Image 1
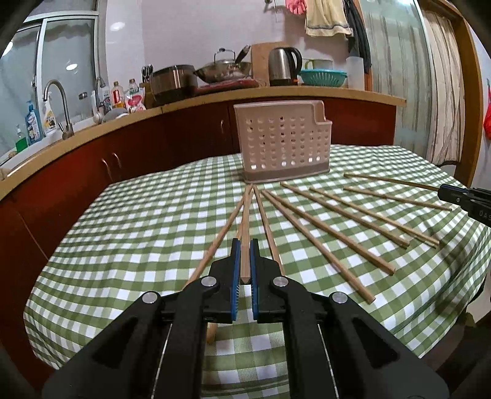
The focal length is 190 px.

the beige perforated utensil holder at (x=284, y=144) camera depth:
323 mm.
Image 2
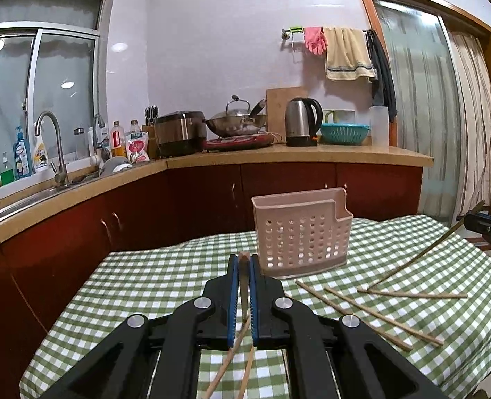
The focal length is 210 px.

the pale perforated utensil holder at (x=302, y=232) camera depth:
350 mm.
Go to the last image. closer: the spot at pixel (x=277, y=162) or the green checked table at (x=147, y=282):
The green checked table at (x=147, y=282).
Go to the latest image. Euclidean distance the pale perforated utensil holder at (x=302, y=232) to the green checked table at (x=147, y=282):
321 mm.
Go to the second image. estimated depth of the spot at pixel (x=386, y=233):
476 mm.
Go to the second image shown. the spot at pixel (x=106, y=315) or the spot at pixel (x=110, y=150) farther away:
The spot at pixel (x=110, y=150).
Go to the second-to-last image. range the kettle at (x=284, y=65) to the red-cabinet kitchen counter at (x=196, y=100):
457 mm.
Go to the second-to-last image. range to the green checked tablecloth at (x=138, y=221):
291 mm.
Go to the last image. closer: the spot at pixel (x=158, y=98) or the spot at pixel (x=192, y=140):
The spot at pixel (x=192, y=140).
